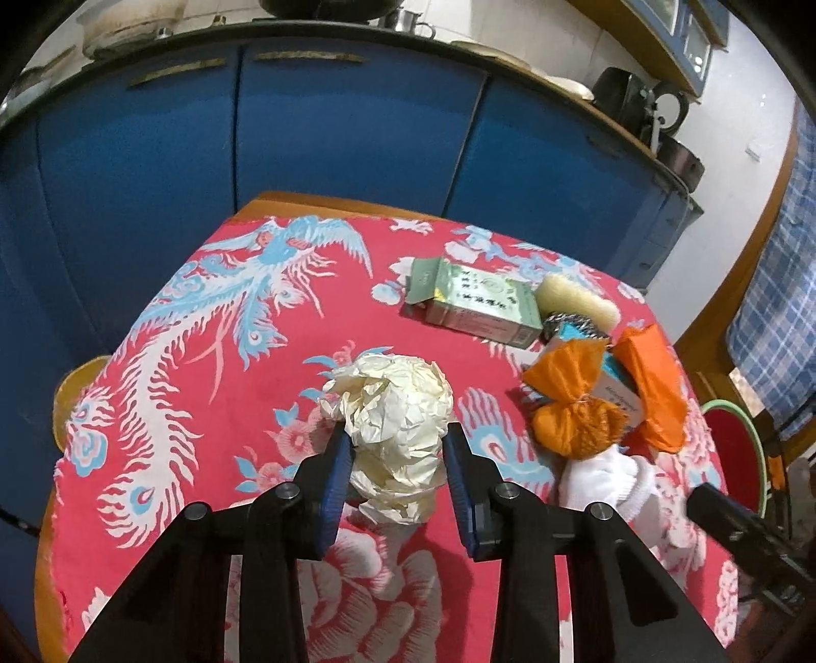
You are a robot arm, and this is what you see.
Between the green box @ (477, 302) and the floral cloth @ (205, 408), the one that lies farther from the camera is the green box.
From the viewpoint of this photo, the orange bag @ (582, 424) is 15 cm away.
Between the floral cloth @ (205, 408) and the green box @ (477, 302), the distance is 19 cm.
